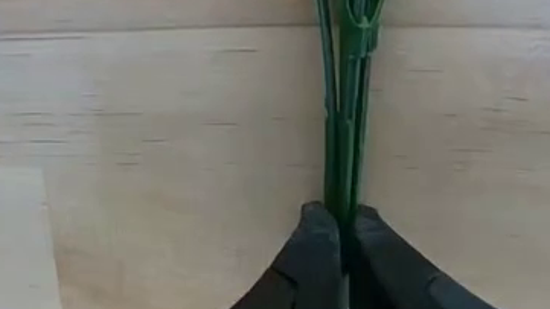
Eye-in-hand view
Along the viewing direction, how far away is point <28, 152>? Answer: Its depth is about 11.0 cm.
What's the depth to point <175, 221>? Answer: It's about 11.2 cm away.
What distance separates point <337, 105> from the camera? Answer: Somewhere near 10.0 cm.
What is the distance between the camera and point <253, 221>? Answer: I'd say 11.0 cm.
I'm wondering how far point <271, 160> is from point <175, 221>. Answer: My estimate is 2.6 cm.
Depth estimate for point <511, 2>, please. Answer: I'd estimate 9.2 cm.
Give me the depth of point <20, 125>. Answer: Close to 10.8 cm.
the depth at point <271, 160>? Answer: 10.5 cm.
